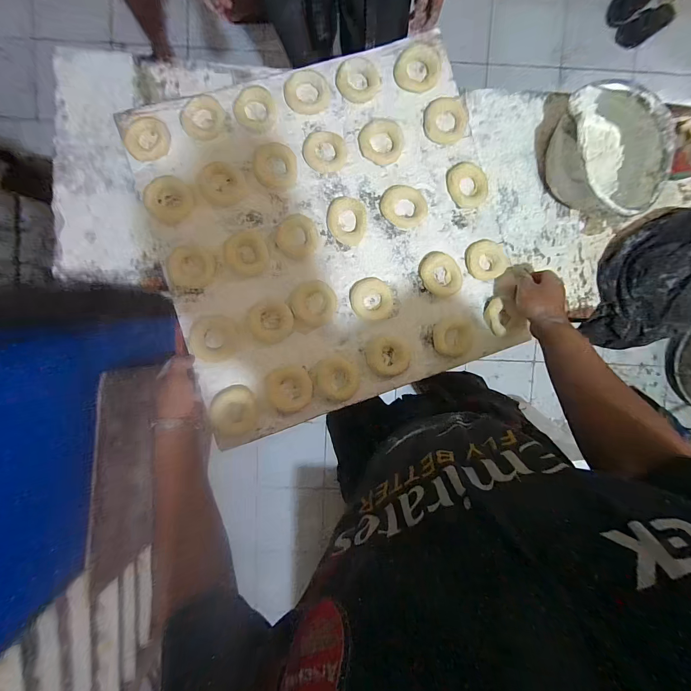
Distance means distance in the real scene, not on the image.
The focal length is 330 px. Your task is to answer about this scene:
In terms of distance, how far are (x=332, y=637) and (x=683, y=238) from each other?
81.1cm

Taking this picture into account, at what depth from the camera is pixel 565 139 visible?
1.808ft

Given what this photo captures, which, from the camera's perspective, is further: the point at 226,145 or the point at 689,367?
the point at 689,367

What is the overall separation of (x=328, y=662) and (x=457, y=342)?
0.47m

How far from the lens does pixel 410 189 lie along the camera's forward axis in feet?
1.89

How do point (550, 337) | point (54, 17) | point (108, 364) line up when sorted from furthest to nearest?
point (54, 17) → point (108, 364) → point (550, 337)

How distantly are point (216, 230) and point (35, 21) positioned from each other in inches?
73.58

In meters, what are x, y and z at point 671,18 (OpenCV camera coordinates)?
(1.463, -1.467, 1.467)

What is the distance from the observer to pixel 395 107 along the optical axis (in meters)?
0.58

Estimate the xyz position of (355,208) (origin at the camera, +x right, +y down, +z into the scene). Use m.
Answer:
(0.017, -0.234, 0.559)

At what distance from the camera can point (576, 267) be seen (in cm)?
62.1

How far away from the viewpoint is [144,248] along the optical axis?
60.7cm

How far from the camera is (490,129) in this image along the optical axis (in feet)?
1.97

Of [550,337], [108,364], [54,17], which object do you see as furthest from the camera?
[54,17]

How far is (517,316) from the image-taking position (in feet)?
1.91

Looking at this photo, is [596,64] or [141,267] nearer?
[141,267]

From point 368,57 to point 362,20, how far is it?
0.26 meters

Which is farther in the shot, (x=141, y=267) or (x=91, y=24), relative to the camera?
(x=91, y=24)

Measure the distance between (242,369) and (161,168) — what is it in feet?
1.19

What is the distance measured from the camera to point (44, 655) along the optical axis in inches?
32.70

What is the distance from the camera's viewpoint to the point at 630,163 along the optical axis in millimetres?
573

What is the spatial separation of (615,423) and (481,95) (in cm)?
59.2

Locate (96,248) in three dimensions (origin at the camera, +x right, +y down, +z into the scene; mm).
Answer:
(-461, -180, 606)
